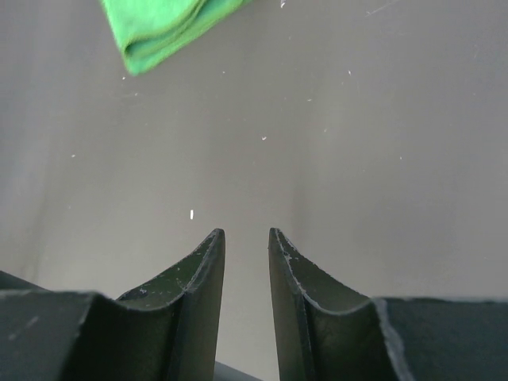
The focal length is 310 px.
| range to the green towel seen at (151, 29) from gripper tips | 222 millimeters |
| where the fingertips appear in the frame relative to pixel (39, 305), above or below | above |
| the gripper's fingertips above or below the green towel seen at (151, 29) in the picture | below |
